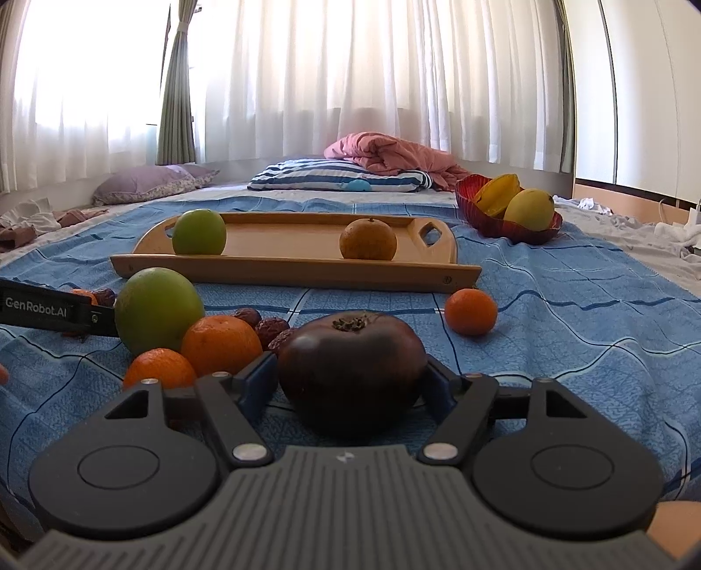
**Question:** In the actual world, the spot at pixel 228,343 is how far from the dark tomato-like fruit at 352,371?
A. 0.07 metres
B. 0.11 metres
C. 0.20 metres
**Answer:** A

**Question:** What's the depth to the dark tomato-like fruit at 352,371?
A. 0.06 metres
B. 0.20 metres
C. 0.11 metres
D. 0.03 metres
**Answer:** C

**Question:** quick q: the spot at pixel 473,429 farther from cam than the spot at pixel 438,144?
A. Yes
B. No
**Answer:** B

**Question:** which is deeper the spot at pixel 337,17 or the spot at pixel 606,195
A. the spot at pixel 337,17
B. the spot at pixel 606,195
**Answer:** A

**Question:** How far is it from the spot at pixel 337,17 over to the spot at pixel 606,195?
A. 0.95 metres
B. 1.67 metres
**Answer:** B

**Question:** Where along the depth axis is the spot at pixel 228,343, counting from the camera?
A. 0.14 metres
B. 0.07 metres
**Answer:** A

